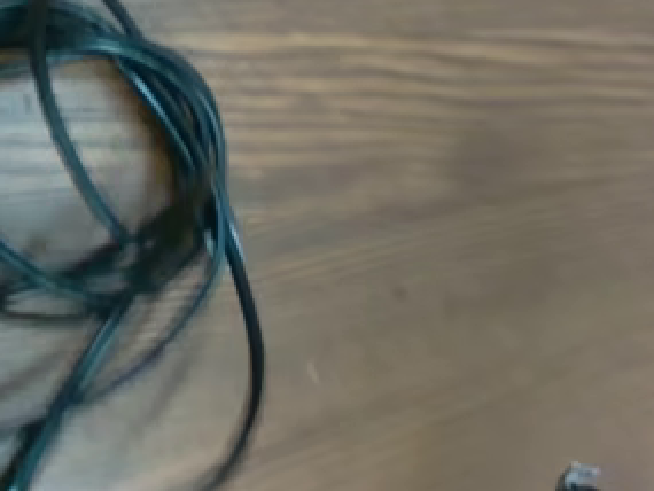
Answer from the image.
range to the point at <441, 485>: 374 mm
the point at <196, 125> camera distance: 276 mm
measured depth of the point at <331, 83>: 316 mm
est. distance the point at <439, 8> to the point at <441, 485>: 223 mm
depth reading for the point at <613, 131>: 415 mm
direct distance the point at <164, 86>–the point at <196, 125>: 19 mm
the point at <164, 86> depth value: 268 mm
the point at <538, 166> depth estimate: 387 mm
